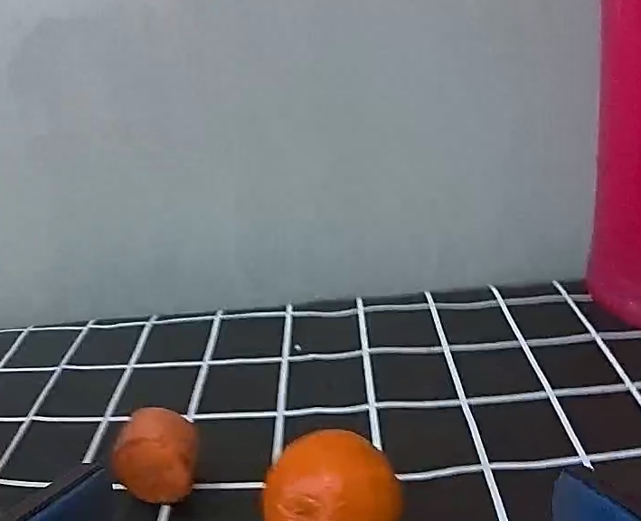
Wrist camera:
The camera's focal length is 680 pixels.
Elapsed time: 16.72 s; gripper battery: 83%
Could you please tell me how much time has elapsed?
The elapsed time is 16.72 s.
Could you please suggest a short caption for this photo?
Two orange items on a black-and-white grid
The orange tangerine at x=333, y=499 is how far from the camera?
0.181 m.
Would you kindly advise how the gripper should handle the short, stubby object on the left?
Close the jaws gently around its sides and lift slowly so that it doesn't roll or slip away.
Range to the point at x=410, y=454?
0.249 m.
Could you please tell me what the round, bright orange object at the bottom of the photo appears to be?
It appears to be an orange citrus fruit, such as a tangerine.
